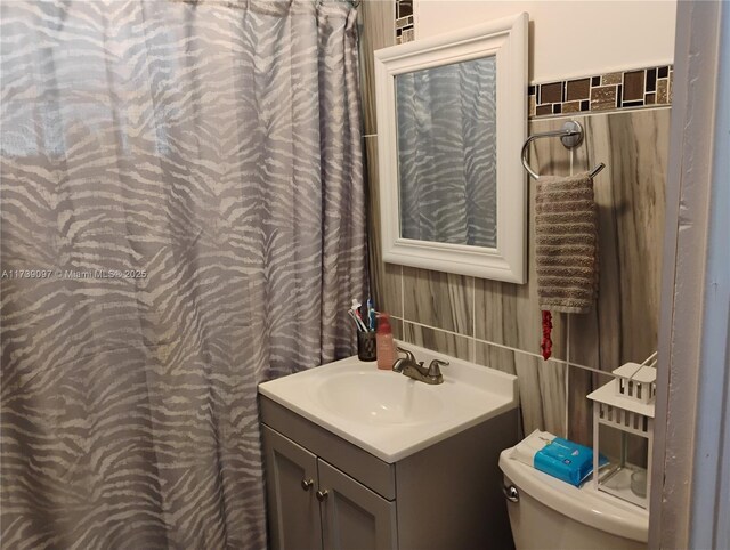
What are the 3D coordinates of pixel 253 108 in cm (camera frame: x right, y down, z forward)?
(-31, -47, 172)

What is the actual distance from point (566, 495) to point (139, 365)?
110 cm

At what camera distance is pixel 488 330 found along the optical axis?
5.44 feet

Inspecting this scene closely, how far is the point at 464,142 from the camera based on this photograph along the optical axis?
162 cm

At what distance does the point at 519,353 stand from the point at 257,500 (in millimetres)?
921

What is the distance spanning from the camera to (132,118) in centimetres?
153

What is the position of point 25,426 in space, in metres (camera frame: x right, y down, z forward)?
(-0.83, 0.37, 1.49)

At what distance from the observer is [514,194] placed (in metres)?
1.50

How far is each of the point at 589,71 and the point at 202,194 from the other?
102 cm

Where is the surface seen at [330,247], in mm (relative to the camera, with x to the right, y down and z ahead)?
(-108, -86, 1882)

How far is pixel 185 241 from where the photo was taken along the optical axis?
1.66 meters

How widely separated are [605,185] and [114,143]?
3.84 ft

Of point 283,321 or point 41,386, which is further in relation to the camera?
point 283,321

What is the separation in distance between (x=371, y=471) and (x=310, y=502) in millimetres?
342

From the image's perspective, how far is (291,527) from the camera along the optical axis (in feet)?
5.88

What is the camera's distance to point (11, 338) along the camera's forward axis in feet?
4.72

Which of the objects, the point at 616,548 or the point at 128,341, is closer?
the point at 616,548

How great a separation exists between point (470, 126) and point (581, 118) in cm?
32

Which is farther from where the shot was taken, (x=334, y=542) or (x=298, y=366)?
(x=298, y=366)

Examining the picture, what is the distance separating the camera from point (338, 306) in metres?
1.95

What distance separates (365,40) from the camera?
187 cm

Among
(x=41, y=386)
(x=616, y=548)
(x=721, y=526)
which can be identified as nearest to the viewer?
(x=721, y=526)

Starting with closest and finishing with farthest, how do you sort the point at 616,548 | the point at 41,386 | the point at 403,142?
the point at 616,548
the point at 41,386
the point at 403,142
